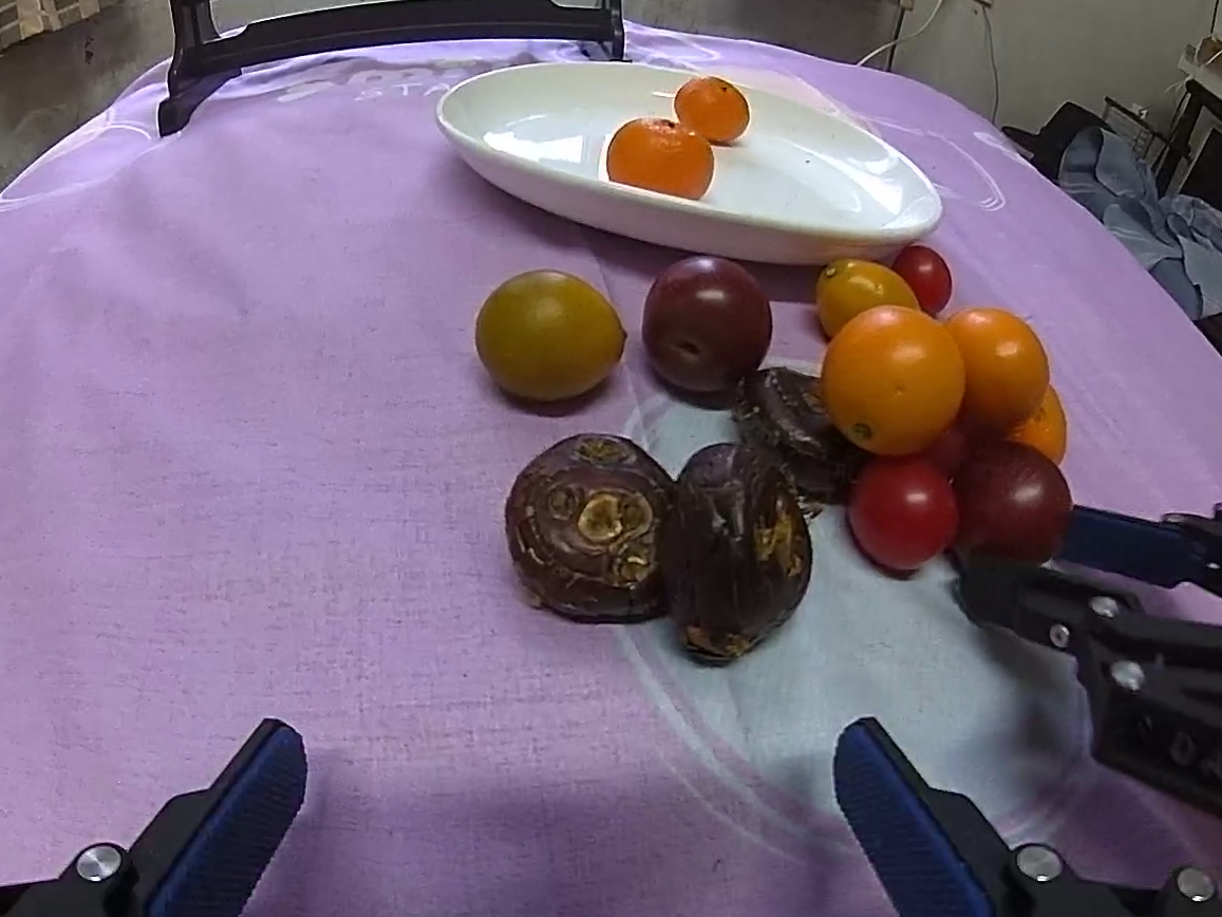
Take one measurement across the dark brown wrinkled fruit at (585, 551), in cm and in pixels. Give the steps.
Real span ~ 4.3 cm
Opposite edges: (581, 619), (593, 434)
Apparent span = sqrt((593 - 581)**2 + (619 - 434)**2) = 185 px
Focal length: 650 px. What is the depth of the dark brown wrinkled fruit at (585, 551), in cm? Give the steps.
Distance from the camera = focal length * real span / apparent span = 650 * 4.3 / 185 = 15.1 cm
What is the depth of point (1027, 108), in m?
0.897
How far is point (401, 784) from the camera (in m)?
0.124
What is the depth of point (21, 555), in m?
0.142
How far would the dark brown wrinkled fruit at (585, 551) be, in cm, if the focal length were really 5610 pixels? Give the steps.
Distance from the camera = focal length * real span / apparent span = 5610 * 4.3 / 185 = 130.4 cm
